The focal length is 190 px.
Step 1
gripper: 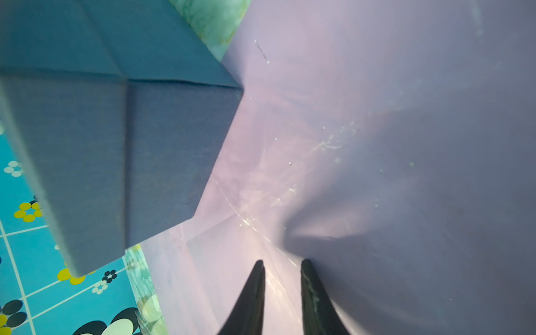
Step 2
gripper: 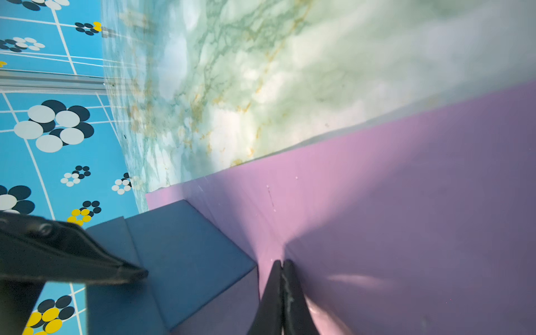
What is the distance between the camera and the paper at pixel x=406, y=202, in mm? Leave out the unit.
53
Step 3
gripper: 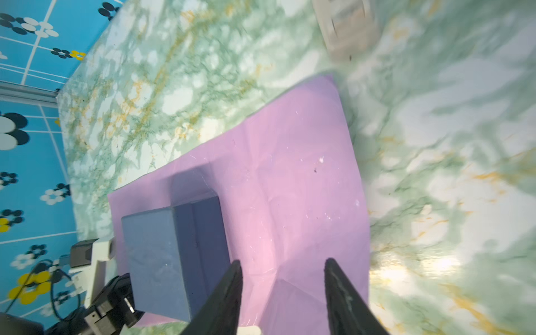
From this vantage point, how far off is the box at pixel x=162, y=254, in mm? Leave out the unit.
236
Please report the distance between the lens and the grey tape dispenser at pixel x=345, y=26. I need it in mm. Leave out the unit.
161
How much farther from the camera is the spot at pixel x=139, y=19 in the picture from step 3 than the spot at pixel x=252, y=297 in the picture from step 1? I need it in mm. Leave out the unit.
287
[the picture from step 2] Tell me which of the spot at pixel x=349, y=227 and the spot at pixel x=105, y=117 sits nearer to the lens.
spot at pixel x=349, y=227
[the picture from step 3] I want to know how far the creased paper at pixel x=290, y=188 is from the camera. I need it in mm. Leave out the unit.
232
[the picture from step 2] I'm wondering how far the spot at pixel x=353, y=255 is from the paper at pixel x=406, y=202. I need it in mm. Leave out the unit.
27
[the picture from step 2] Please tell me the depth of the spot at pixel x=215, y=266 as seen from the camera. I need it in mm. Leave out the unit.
112
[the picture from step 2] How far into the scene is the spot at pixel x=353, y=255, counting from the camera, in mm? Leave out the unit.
68
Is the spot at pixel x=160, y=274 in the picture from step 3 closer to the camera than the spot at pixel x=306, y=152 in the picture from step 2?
no
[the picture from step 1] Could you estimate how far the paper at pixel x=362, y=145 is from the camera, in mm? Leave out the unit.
67
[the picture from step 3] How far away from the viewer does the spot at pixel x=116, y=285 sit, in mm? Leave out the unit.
291
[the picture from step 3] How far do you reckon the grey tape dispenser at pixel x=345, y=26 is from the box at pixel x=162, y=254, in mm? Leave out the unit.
311
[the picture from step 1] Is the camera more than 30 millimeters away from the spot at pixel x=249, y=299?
yes
